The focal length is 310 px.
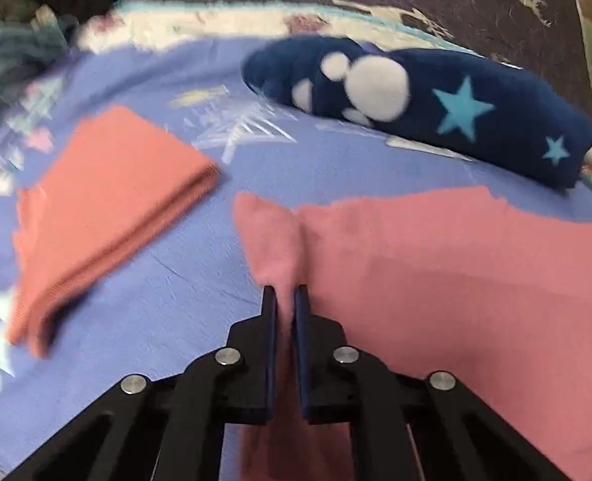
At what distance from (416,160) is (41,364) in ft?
1.012

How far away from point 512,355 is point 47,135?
625mm

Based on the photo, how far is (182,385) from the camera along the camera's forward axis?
0.067m

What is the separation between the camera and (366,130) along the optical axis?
270 mm

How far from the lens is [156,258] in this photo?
16.3 centimetres

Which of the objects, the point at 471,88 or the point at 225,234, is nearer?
the point at 225,234

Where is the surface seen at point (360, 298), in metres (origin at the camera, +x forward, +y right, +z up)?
(0.136, 0.029, -0.026)

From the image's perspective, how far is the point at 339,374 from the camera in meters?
0.077

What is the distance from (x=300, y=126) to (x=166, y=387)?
228 mm

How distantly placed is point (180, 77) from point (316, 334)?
46.3 centimetres

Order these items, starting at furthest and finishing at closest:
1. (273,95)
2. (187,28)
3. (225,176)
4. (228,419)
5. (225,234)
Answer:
(187,28) > (273,95) > (225,176) > (225,234) > (228,419)

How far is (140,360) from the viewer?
12.8cm

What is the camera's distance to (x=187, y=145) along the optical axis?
0.642 feet

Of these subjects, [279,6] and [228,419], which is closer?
[228,419]

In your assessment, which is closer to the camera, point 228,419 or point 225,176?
point 228,419

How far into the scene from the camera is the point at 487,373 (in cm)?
11.3

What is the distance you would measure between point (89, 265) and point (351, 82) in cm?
25.7

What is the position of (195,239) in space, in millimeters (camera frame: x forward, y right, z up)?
(169, -56, 0)

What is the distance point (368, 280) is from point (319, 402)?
0.081 metres

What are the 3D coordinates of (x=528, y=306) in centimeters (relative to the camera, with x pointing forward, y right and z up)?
(13.7, 13.1, -4.0)

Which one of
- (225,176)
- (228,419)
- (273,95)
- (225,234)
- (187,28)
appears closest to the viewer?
(228,419)

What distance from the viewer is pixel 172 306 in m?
0.144

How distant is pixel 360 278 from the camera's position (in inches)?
5.61
